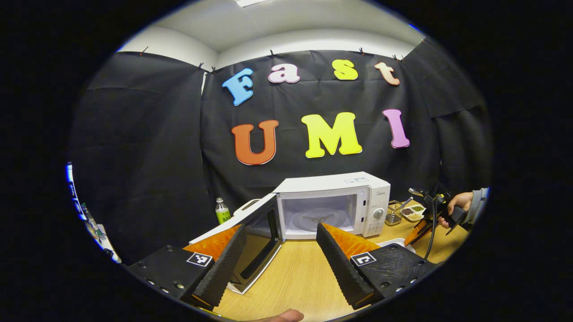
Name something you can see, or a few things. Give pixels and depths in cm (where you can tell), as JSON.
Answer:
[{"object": "green-labelled bottle", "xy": [222, 211], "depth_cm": 52.8}, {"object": "white microwave", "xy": [331, 204]}]

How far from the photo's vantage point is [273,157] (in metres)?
0.839

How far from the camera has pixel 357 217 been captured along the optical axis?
399 millimetres

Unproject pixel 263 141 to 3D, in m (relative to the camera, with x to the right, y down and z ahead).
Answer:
(-0.127, -0.146, 0.847)

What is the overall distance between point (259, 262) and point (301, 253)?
0.514 feet

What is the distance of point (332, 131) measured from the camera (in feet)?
2.598

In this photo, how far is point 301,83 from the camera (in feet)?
2.743

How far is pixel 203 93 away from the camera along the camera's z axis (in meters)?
0.874

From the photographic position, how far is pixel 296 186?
491 mm

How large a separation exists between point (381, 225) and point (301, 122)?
73.4 centimetres

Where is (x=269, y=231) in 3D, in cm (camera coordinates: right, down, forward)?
(-4.9, 25.1, 40.9)

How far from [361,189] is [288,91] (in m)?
0.811

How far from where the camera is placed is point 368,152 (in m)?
0.739

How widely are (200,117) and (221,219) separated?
80.3 centimetres

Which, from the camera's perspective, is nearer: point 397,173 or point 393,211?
point 393,211

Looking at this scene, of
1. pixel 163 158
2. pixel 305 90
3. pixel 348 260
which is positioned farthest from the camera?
pixel 305 90

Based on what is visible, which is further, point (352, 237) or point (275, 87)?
point (275, 87)

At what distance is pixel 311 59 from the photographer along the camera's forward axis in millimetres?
815
